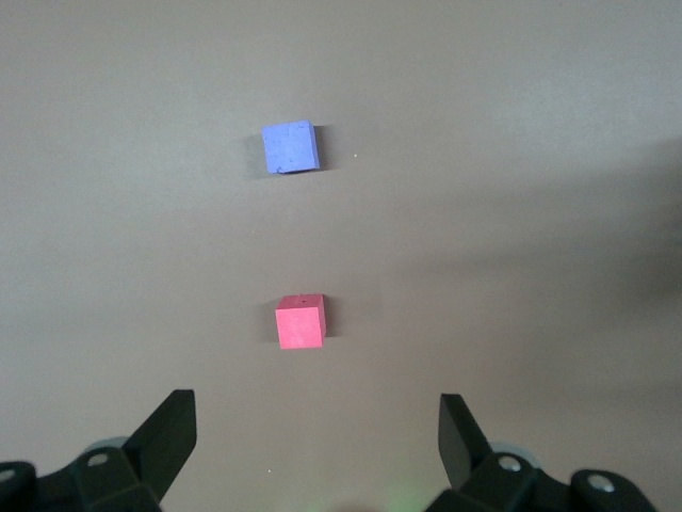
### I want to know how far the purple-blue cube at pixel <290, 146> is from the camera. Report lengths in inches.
The purple-blue cube at pixel <290, 146> sits about 20.5 inches away.

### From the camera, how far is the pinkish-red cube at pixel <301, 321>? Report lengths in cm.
57.1 centimeters, roughly.

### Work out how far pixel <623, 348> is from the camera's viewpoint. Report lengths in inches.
Looks like 24.3 inches.

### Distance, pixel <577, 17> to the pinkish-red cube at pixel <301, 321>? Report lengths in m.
0.536 meters or so.

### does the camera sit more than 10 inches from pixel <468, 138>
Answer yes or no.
yes

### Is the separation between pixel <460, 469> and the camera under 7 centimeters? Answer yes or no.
no

